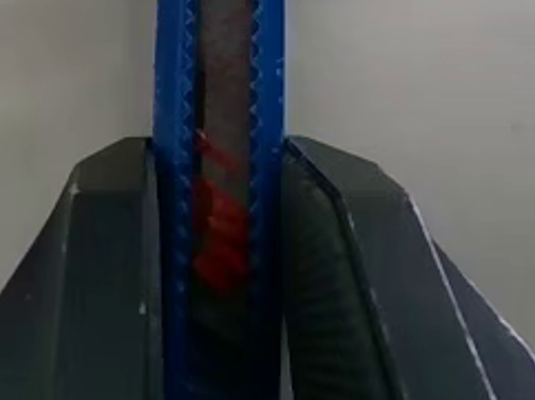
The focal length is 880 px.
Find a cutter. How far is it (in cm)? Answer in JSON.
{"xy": [222, 23], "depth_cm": 9.9}
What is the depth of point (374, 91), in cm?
11.2
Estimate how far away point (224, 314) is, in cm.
8.9
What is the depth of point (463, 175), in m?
0.107
